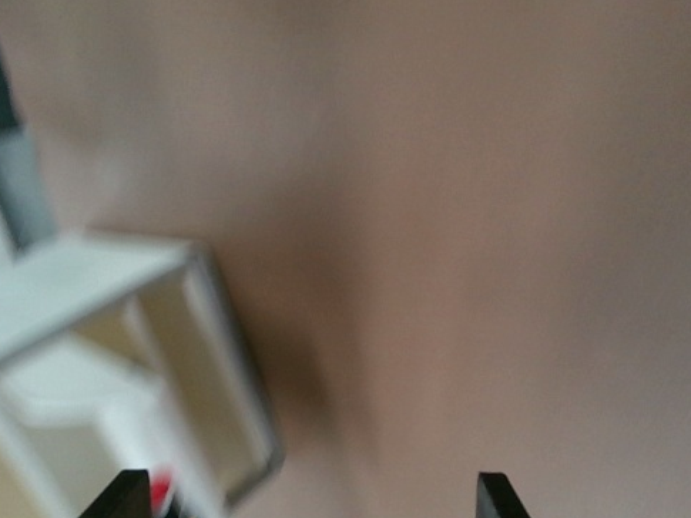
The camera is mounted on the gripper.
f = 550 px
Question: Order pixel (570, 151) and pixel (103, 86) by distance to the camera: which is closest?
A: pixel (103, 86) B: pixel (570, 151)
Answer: B

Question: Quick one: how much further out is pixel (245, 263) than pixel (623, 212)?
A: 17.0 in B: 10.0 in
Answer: B

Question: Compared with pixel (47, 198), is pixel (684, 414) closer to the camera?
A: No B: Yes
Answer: B

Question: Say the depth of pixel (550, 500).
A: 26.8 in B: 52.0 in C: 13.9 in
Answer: C

